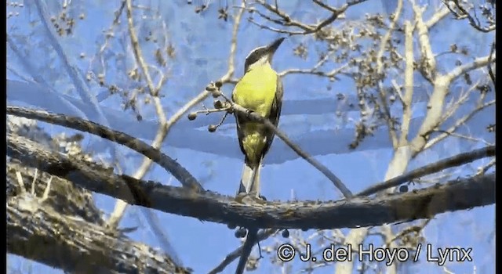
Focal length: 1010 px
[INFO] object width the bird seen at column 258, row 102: 6 cm
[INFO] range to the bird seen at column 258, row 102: 129 cm
